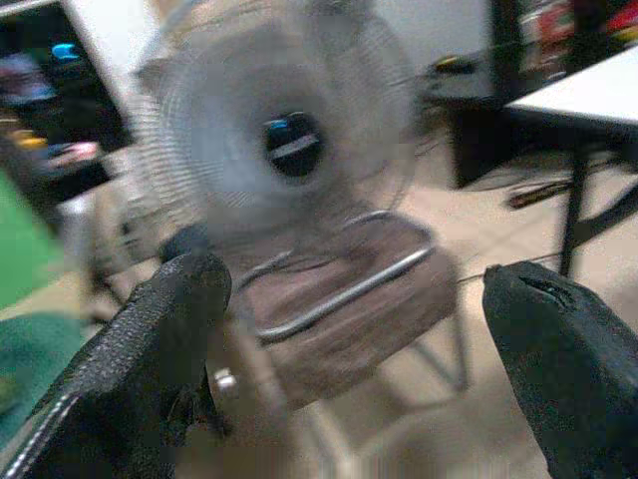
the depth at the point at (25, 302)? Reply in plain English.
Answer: The point at (25, 302) sits 409 millimeters from the camera.
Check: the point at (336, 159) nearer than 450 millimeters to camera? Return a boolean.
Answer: False
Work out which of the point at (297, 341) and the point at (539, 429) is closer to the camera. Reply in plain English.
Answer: Of the point at (297, 341) and the point at (539, 429), nearest the camera position is the point at (539, 429).
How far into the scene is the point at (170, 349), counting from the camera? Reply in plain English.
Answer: In camera coordinates, the point at (170, 349) has a depth of 69 millimeters.
